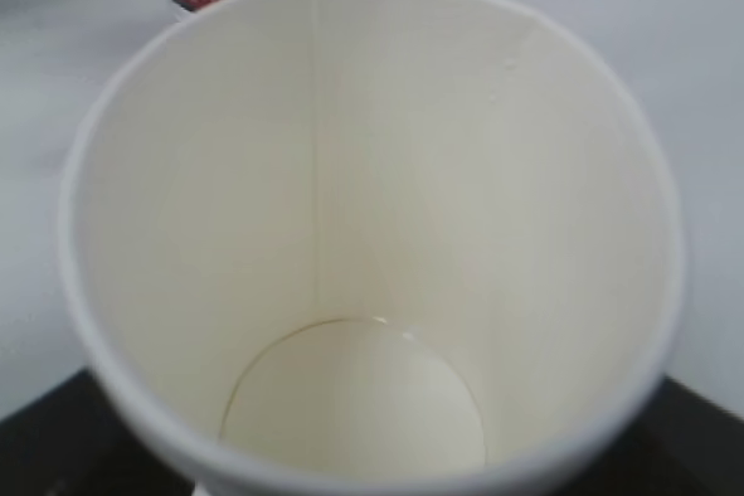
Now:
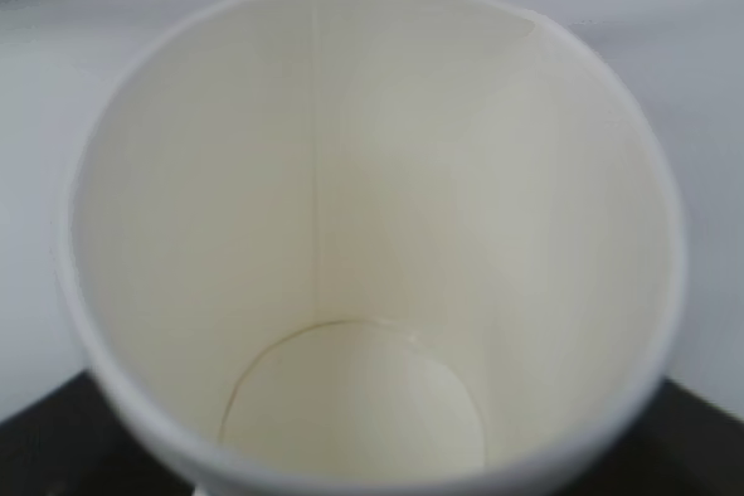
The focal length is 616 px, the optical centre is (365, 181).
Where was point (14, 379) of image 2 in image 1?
[58, 301]
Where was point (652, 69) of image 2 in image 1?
[576, 9]
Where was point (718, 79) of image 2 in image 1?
[630, 10]
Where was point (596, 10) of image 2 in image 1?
out of view
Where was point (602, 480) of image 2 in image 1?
on the gripper
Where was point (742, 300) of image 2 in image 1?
[689, 150]
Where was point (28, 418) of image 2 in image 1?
on the gripper
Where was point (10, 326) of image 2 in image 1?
[43, 263]
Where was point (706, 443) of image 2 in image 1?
on the gripper
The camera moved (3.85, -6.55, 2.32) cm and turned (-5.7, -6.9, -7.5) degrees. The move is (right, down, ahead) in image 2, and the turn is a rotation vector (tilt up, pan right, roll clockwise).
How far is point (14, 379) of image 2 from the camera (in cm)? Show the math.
Same point in image 1: (58, 301)
Lens distortion: small
With the camera's turn undone = (58, 301) rotated by (5.7, 6.9, 7.5) degrees = (140, 200)
Disparity in y = 200 - 379 = -179 px
Pixels from centre = 200 - 181 = 19 px
Depth = (focal length * move down - pixels from centre * move ahead) / disparity = (616 * (-6.55) - 19 * 2.32) / (-179) = (-4034.8 - 44.08) / (-179) = -4078.88 / (-179) = 22.8 cm
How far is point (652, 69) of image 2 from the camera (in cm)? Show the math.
Same point in image 1: (576, 9)
Lens distortion: small
With the camera's turn undone = (576, 9) rotated by (5.7, 6.9, 7.5) degrees = (699, -33)
Disparity in y = -33 - 69 = -102 px
Pixels from centre = -33 - 181 = -214 px
Depth = (focal length * move down - pixels from centre * move ahead) / disparity = (616 * (-6.55) - (-214) * 2.32) / (-102) = (-4034.8 - (-496.48)) / (-102) = -3538.32 / (-102) = 34.7 cm
